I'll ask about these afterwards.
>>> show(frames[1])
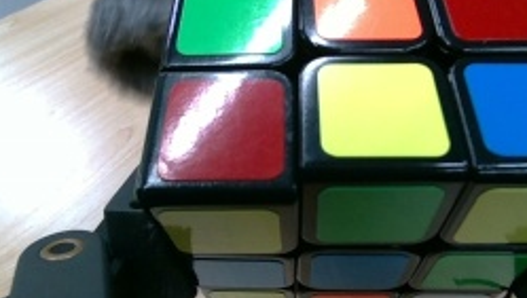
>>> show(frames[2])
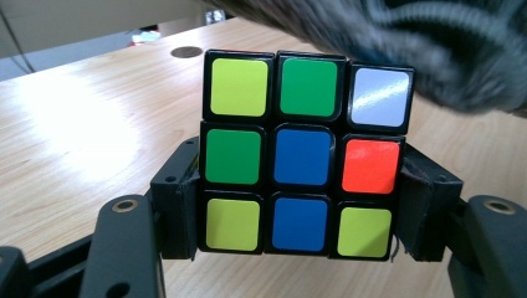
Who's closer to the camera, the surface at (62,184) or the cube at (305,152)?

The cube at (305,152).

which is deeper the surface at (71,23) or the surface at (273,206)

The surface at (71,23).

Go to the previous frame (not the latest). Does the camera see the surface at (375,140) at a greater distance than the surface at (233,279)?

No.

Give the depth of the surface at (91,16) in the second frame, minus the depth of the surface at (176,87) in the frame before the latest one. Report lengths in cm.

123.6 cm.

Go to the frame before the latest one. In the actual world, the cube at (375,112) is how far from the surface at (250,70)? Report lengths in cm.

2.0 cm.

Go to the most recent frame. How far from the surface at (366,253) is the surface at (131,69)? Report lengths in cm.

39.0 cm.

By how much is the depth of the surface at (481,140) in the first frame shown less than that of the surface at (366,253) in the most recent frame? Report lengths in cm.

2.1 cm.

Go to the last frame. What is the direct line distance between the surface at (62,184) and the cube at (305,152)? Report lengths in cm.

21.9 cm.

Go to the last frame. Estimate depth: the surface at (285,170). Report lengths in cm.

7.9 cm.

